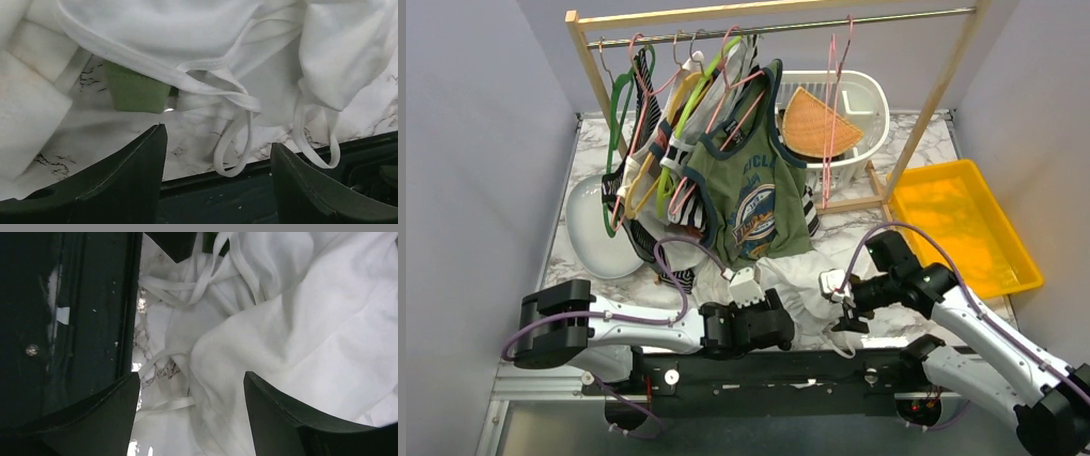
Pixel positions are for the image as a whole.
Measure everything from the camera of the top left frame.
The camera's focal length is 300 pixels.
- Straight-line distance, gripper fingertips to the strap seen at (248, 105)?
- Approximately 4 cm.
